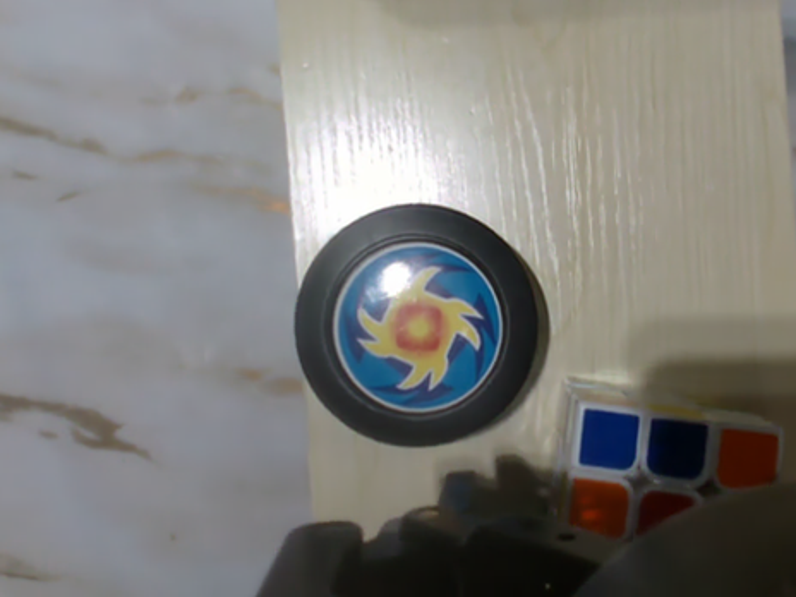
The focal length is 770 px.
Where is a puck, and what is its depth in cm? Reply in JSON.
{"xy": [416, 304], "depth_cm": 22.9}
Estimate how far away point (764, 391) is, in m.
0.26
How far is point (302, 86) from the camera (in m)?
0.26
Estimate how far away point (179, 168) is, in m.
0.39
